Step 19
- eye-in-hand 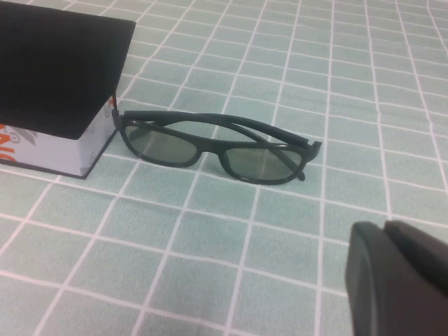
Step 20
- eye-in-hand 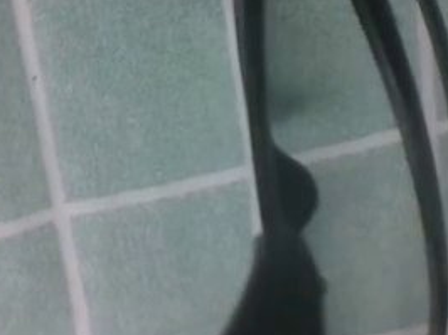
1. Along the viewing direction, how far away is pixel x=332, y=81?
~20.5 cm
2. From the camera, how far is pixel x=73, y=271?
~20.2 cm
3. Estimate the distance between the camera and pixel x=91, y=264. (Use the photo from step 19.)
~25.5 cm
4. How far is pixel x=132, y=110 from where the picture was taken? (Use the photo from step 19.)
~35.0 cm
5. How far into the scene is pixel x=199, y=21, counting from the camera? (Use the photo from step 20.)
~19.3 cm
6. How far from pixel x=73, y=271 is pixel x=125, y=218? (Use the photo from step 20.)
~1.5 cm
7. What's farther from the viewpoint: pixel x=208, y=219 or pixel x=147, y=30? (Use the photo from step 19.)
Pixel x=147, y=30
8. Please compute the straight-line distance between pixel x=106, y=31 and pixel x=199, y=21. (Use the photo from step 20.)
~1.8 cm
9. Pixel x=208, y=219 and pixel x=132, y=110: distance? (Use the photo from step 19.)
~12.2 cm
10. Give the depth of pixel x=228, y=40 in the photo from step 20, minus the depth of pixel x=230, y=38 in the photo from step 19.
-31.8 cm
